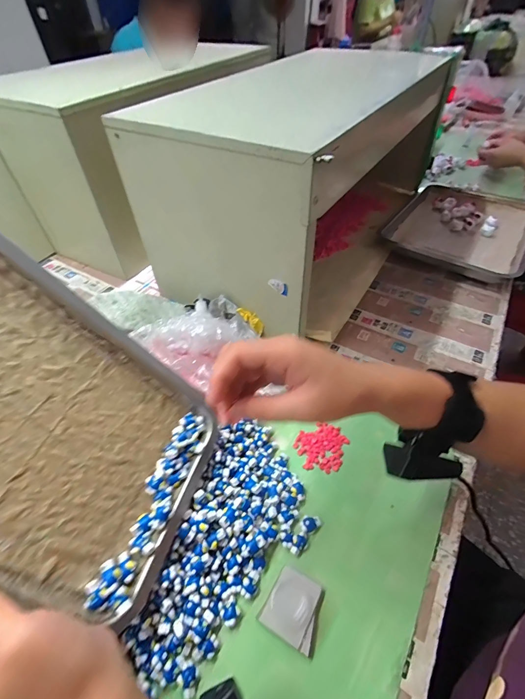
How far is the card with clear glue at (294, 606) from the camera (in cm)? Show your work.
Edges: (314, 581), (282, 640)
True size ≈ 6.0 cm
Size in the image = √((314 - 282)² + (640 - 581)²) = 67 px
Focal length ≈ 330 px
Distance from the camera = focal length × true size / size in the image = 330 × 6.0 / 67 = 29.6 cm
